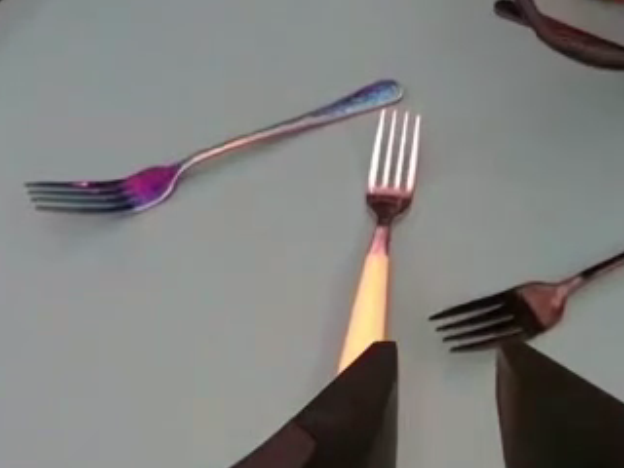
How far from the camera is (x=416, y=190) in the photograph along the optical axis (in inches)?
12.75

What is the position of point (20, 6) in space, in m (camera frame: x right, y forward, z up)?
(-0.188, 0.438, 0.148)

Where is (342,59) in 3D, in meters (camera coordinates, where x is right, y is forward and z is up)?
(0.020, 0.393, 0.107)

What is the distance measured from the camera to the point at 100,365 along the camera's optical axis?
0.271 m

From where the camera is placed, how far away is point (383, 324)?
0.877 feet

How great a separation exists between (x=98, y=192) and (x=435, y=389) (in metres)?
0.188

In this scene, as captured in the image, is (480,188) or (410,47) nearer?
(480,188)

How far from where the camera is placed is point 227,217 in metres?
0.318

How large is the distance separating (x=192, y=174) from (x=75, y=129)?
0.250ft

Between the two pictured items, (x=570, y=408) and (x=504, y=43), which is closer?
(x=570, y=408)

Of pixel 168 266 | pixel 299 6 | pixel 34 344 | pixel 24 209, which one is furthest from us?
pixel 299 6

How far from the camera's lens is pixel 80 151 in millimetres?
352

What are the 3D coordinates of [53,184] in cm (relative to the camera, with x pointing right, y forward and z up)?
(-12.5, 32.5, 2.4)

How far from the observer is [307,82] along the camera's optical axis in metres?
0.381

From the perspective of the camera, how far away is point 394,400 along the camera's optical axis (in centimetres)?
8.7

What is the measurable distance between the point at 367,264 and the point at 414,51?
0.173 meters

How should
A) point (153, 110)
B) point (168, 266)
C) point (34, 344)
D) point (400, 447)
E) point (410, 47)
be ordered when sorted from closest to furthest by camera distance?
point (400, 447) < point (34, 344) < point (168, 266) < point (153, 110) < point (410, 47)

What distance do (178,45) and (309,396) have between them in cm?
25.1

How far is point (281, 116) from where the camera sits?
363 millimetres

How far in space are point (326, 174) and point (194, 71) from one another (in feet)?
0.383

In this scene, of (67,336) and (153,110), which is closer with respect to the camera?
(67,336)

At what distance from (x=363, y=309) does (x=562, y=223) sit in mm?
116

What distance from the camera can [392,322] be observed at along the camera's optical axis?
276 millimetres
